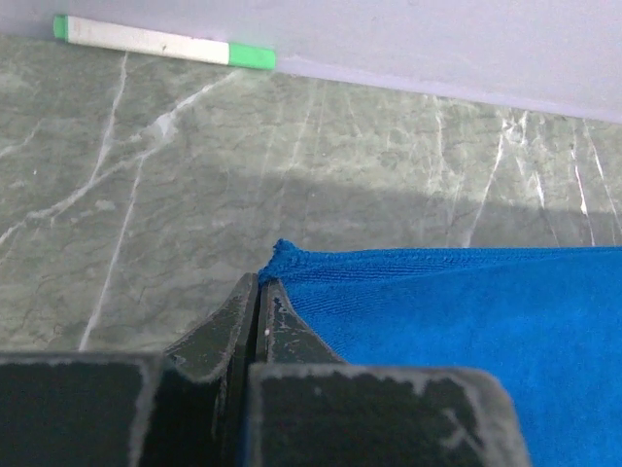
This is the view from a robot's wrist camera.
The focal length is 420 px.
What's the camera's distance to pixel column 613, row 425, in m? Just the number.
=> 0.292
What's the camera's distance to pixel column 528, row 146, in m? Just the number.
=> 0.373
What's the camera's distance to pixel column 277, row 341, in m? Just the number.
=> 0.087
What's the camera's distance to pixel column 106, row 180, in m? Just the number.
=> 0.205
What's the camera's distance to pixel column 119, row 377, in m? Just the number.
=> 0.032
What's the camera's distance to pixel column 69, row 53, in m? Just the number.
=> 0.209
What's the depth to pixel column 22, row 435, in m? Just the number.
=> 0.029
